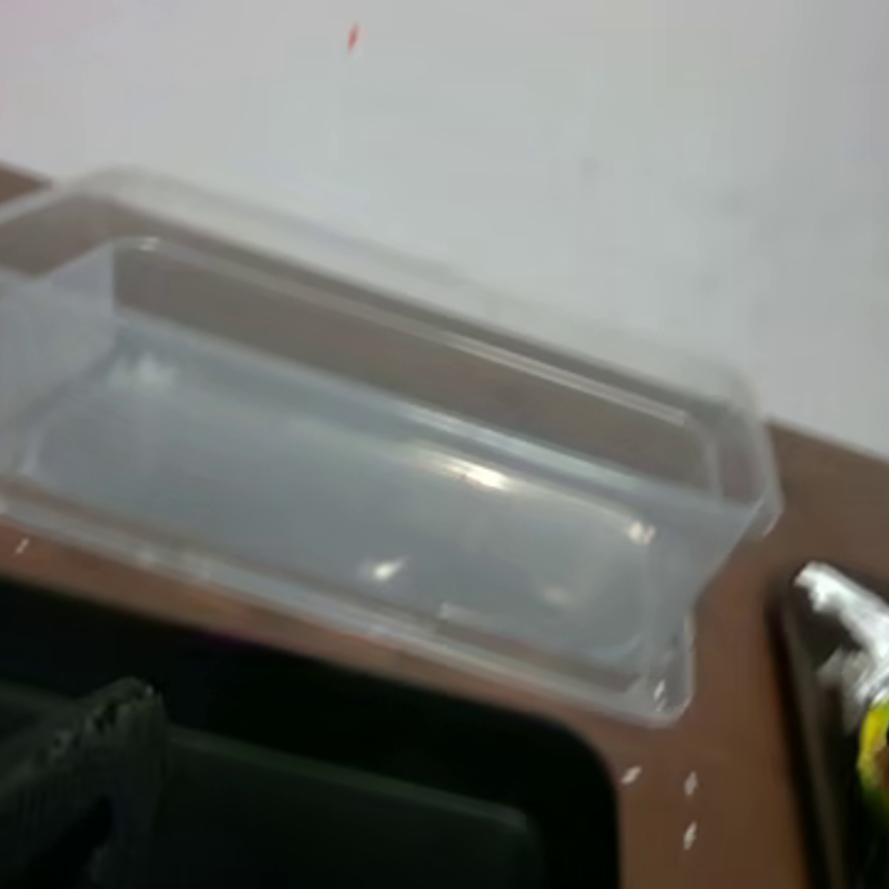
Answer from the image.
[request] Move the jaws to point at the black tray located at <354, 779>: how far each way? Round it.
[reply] Left by 6 centimeters; down by 14 centimeters.
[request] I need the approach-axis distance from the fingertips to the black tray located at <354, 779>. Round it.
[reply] Approximately 12 centimeters.
